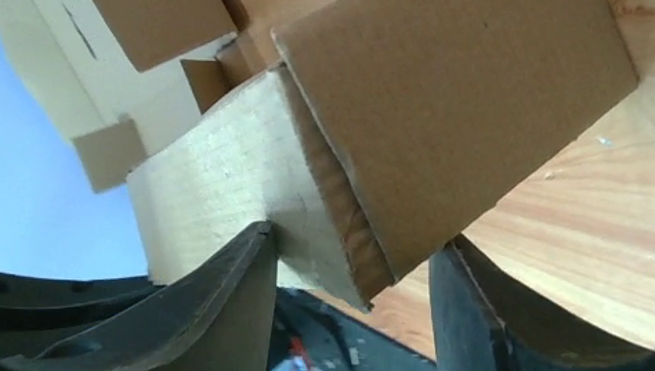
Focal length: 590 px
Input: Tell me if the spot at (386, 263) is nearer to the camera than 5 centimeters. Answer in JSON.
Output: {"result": false}
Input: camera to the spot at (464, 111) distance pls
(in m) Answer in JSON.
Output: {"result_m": 0.125}
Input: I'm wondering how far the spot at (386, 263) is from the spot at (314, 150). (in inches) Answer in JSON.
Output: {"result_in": 1.1}
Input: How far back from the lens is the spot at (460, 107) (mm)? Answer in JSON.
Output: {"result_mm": 125}
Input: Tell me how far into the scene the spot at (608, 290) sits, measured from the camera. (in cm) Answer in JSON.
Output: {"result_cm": 20.3}
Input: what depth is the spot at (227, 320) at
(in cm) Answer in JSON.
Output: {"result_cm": 10.2}
